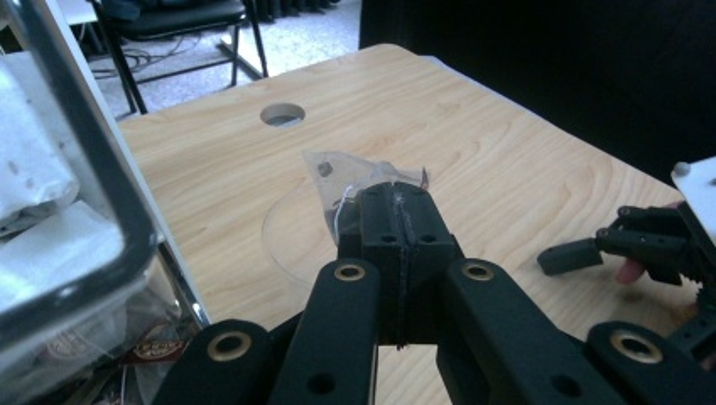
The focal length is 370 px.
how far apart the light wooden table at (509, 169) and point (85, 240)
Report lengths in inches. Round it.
14
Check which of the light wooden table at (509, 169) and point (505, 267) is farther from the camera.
light wooden table at (509, 169)
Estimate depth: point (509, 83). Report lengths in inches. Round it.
50
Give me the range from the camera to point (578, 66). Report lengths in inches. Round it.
43
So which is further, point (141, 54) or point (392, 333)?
point (141, 54)
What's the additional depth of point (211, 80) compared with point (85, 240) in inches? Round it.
60
